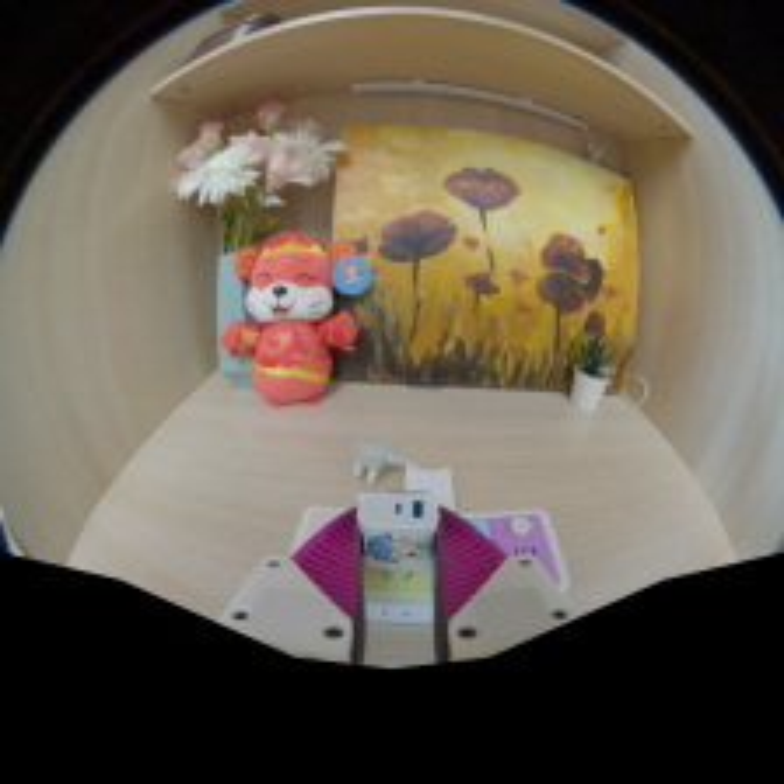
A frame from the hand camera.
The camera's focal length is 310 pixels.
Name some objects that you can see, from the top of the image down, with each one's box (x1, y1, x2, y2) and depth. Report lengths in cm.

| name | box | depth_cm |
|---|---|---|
| yellow flower painting | [332, 126, 637, 392] | 37.6 |
| pink and white flower | [266, 126, 346, 192] | 28.7 |
| red plush tiger toy | [220, 231, 357, 406] | 35.4 |
| light blue vase | [217, 252, 252, 388] | 36.5 |
| small potted plant | [570, 312, 616, 410] | 37.6 |
| white plug | [354, 438, 410, 483] | 26.1 |

